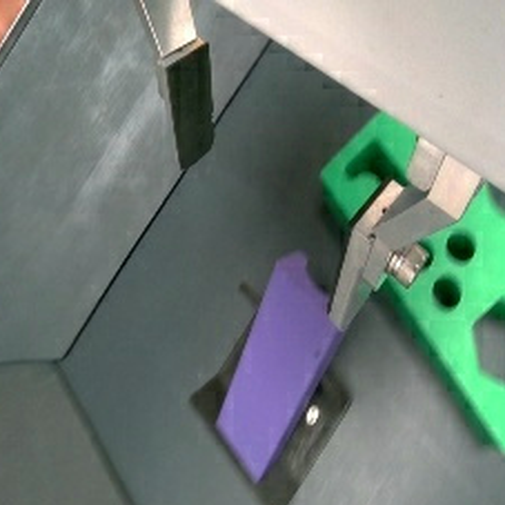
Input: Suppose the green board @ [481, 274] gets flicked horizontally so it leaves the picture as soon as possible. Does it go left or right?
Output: right
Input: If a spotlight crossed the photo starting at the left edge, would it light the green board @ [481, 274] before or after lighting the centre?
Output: after
